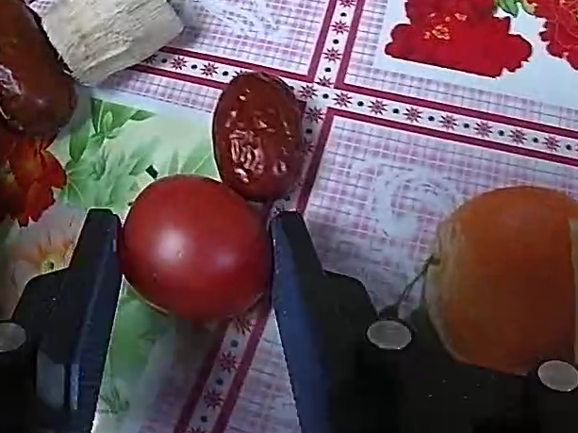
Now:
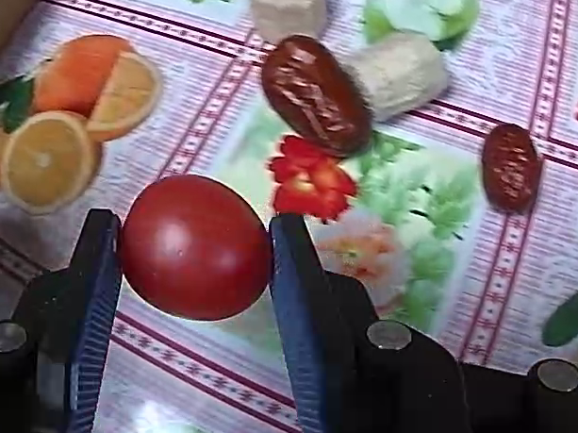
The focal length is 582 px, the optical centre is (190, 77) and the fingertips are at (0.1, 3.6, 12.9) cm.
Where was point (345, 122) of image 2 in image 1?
[28, 94]
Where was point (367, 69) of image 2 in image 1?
[54, 23]
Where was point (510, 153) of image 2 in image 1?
[243, 117]
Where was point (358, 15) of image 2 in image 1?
out of view
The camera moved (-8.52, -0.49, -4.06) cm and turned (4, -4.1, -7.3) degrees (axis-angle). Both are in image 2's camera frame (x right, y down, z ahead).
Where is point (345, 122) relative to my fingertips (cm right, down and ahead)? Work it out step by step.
In image 1: (28, 94)
Lens distortion: small
Without the rotation = (28, 94) rotated by (-4, 4.1, 7.3) degrees = (68, 116)
Shift in x = 68 − 345 = -277 px
Pixels from centre = 68 − 190 = -122 px
Depth = (focal length × move right − pixels from centre × move ahead) / shift = (582 × (-8.52) − (-122) × (-4.06)) / (-277) = (-4958.64 − 495.32) / (-277) = -5453.96 / (-277) = 19.7 cm
Right of the camera ≈ 5.4 cm
Down from the camera ≈ 1.6 cm
Offset = (right, down, depth) − fingertips = (5.4, 1.6, 19.7) − (0.1, 3.6, 12.9) = (5.3, -2.0, 6.8) cm
If I closed now, would that point be between the fingertips? no
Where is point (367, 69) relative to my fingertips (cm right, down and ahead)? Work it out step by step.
In image 1: (54, 23)
Lens distortion: small
Without the rotation = (54, 23) rotated by (-4, 4.1, 7.3) degrees = (103, 50)
Shift in x = 103 − 367 = -264 px
Pixels from centre = 103 − 190 = -87 px
Depth = (focal length × move right − pixels from centre × move ahead) / shift = (582 × (-8.52) − (-87) × (-4.06)) / (-264) = (-4958.64 − 353.22) / (-264) = -5311.86 / (-264) = 20.1 cm
Right of the camera ≈ 6.3 cm
Down from the camera ≈ -0.3 cm
Offset = (right, down, depth) − fingertips = (6.3, -0.3, 20.1) − (0.1, 3.6, 12.9) = (6.2, -3.9, 7.2) cm
If I closed now, would that point be between the fingertips? no
